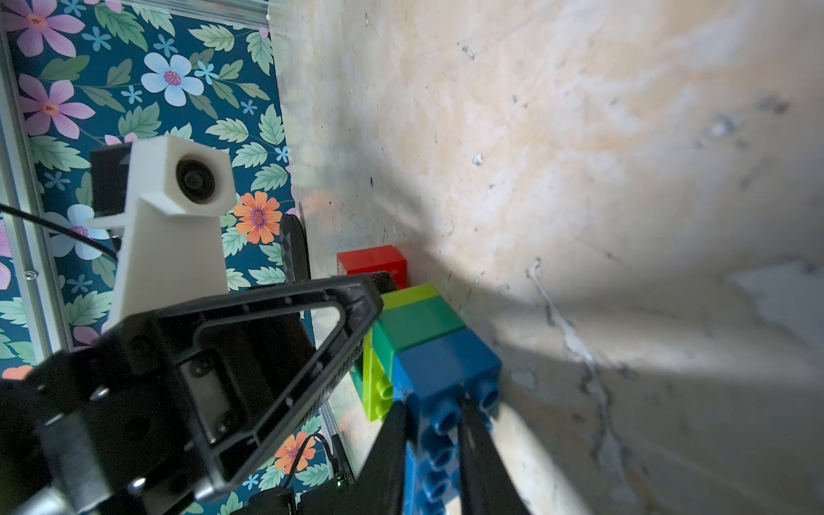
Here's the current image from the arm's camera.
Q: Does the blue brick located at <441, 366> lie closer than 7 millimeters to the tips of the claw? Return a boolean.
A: false
